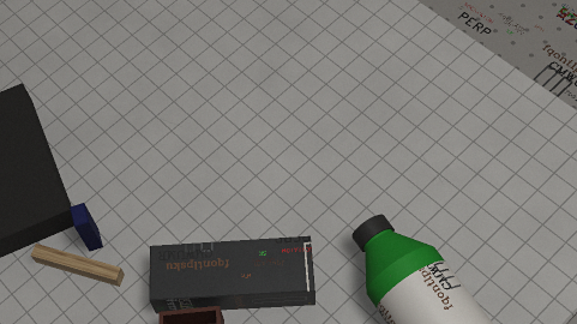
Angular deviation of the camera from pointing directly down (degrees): 28
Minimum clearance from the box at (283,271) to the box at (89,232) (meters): 0.047
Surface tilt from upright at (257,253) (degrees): 90
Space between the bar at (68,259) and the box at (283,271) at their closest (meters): 0.026
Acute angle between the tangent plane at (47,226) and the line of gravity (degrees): 1
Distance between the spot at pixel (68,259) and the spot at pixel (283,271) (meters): 0.175
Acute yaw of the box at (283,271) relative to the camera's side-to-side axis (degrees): 4
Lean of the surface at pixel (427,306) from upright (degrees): 75
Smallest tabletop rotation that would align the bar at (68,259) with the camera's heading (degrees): 70
